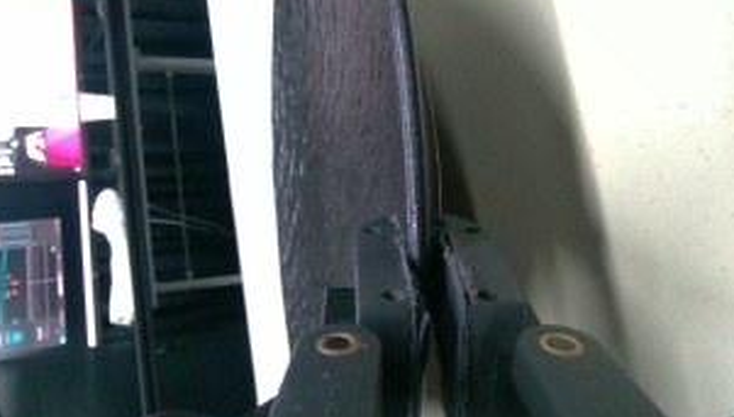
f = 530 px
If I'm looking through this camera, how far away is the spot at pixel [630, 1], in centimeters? 11.7 cm
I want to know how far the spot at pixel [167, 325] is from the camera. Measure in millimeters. 1542 mm
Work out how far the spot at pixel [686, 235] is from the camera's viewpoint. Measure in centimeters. 10.8 cm
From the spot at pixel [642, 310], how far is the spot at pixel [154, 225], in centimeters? 192.3 cm
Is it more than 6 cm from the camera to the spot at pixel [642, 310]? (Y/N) Y
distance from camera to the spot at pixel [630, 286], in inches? 4.8 in
